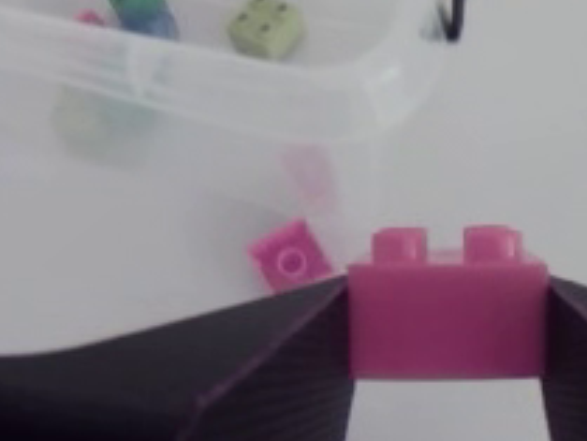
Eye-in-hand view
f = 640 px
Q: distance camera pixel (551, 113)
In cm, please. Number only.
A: 31.9
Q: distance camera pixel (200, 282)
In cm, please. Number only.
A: 32.2
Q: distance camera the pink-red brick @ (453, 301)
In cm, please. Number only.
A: 9.9
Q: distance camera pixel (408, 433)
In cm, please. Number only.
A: 27.9
